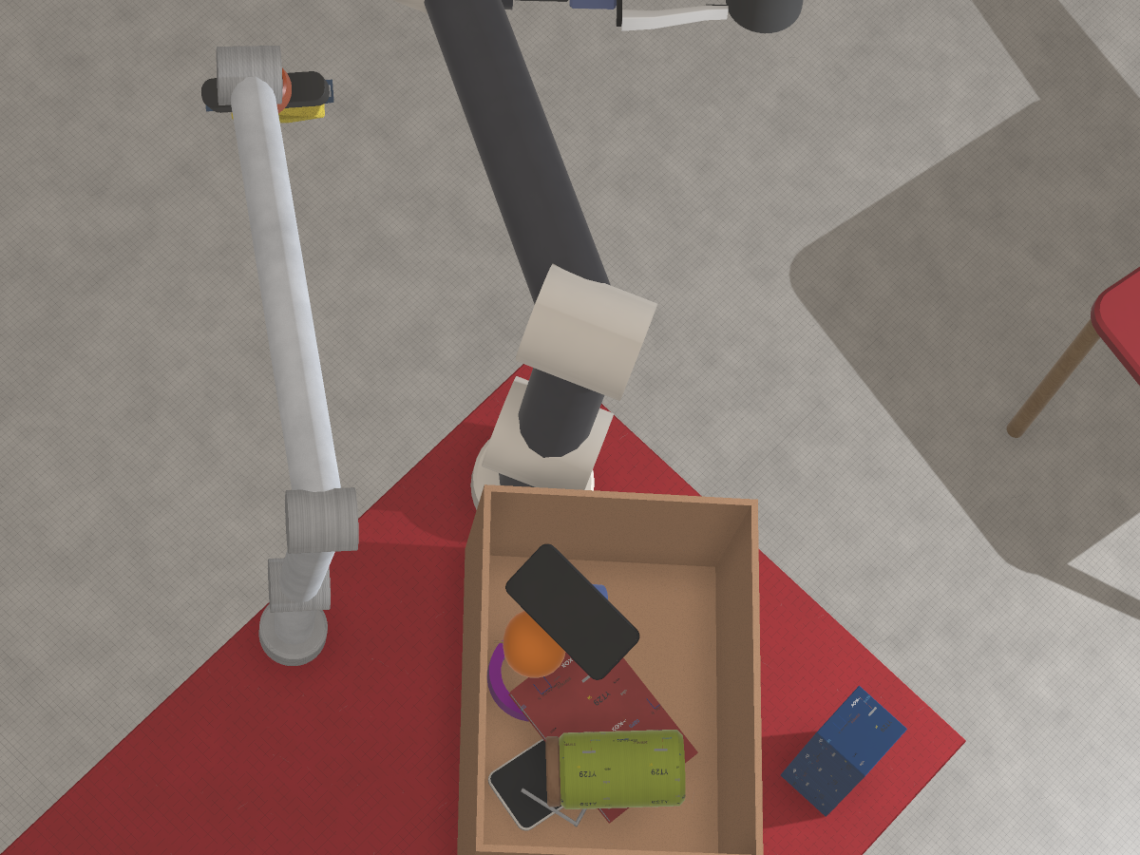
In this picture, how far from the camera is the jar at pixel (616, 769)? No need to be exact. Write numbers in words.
Ten feet.
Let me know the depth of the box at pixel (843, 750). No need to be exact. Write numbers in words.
Ten feet.
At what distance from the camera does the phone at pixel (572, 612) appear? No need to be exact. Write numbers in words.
Ten feet.
